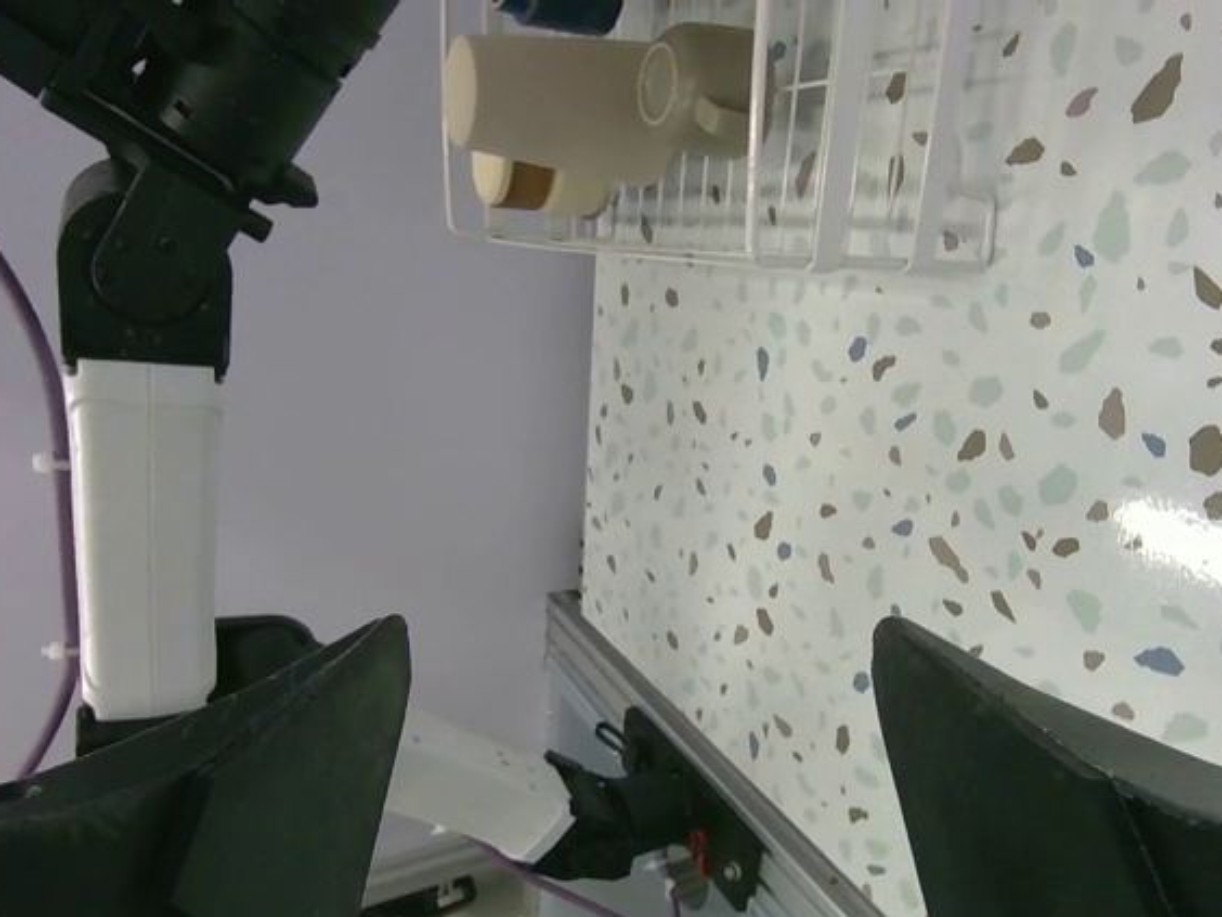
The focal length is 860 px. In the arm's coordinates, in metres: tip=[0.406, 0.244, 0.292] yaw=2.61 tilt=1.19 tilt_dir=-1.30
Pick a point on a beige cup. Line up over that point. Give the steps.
Beige cup: at (531, 98)
Where the gripper would land: right of the image
Error right in the image ≈ -0.359 m
Error up in the image ≈ 0.206 m
Image right, in the arm's axes = (cos(yaw), sin(yaw)) = (cos(2.61), sin(2.61)) = (-0.862, 0.507)
Image up, in the arm's axes = (-sin(yaw), cos(yaw)) = (-0.507, -0.862)
Move = error right * image right + error up * image up = -0.359 * (-0.862, 0.507) + 0.206 * (-0.507, -0.862) = (0.205, -0.360) m
New position = tip + move = (0.406, 0.244) + (0.205, -0.360) = (0.611, -0.116) m
Distance to move = sqrt(0.205^2 + (-0.360)^2) = 0.414 m
Lined up to begin with (within 0.02 m)? 0.414 >= 0.02, so no
